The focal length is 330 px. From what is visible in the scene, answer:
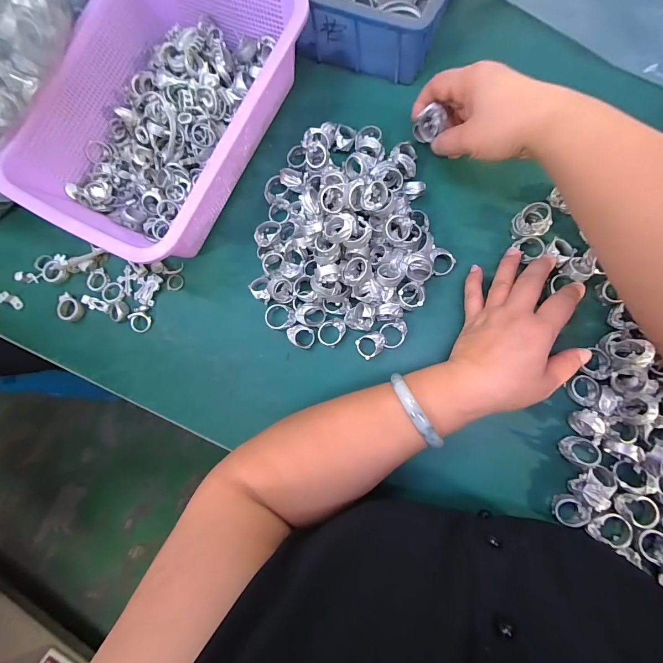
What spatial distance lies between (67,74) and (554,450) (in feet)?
1.954

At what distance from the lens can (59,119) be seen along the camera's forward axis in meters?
0.337

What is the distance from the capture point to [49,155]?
0.339m

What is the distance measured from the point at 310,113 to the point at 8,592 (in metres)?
1.660

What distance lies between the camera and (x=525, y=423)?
0.298m

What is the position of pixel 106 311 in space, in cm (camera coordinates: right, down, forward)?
(-24.9, -2.2, 36.0)

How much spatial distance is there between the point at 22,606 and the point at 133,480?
1.776 feet

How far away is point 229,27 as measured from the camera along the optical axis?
35.5cm

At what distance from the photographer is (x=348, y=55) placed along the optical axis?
0.351 metres

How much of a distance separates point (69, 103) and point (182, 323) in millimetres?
255

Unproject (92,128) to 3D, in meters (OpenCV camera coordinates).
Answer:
(-0.266, -0.227, 0.363)

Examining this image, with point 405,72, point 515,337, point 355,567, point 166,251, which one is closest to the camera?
point 355,567

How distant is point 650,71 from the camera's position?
31.7cm

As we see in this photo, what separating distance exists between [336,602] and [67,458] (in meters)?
1.433

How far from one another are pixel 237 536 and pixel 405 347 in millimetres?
206

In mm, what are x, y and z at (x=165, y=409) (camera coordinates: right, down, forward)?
(-176, 82, 344)

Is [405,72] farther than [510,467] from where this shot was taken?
Yes

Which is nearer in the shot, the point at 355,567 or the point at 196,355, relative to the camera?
the point at 355,567

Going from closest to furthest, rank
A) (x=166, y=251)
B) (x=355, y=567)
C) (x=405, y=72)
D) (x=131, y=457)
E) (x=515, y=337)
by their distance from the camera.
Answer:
1. (x=355, y=567)
2. (x=515, y=337)
3. (x=166, y=251)
4. (x=405, y=72)
5. (x=131, y=457)

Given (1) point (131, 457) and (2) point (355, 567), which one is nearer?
(2) point (355, 567)

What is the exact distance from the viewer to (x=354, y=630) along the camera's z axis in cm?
16.4

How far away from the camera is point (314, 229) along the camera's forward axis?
29.4 centimetres

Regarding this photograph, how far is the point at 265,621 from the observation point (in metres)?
0.167
